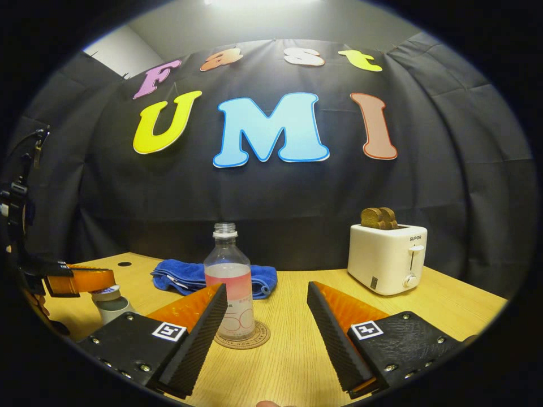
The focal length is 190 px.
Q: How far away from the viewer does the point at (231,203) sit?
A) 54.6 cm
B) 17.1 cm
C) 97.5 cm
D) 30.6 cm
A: A) 54.6 cm
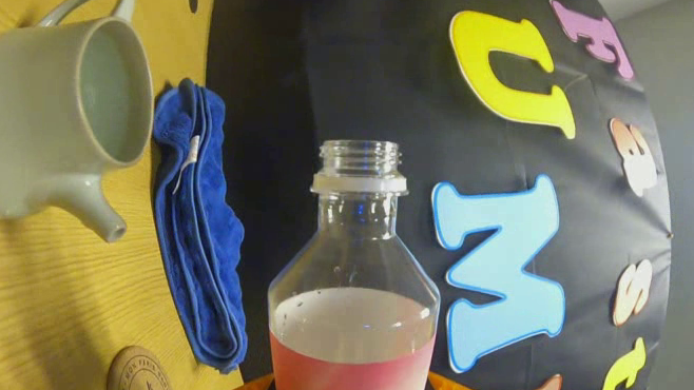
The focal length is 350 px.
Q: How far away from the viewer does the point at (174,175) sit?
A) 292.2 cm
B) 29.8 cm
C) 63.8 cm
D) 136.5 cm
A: B) 29.8 cm
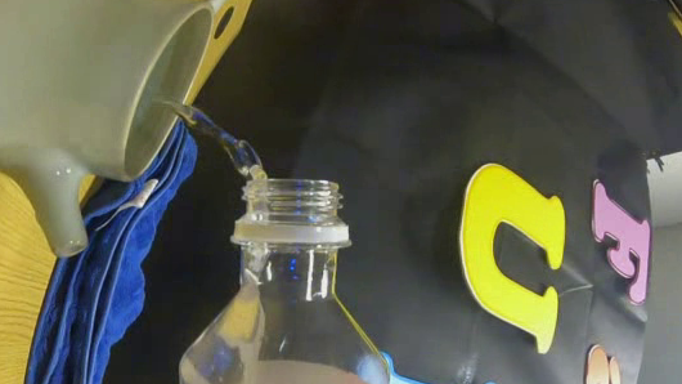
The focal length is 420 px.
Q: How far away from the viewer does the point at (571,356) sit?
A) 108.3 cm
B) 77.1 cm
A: B) 77.1 cm
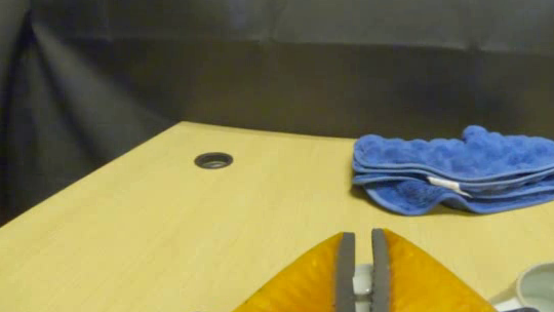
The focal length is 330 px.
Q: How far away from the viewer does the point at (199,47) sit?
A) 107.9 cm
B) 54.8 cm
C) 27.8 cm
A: B) 54.8 cm
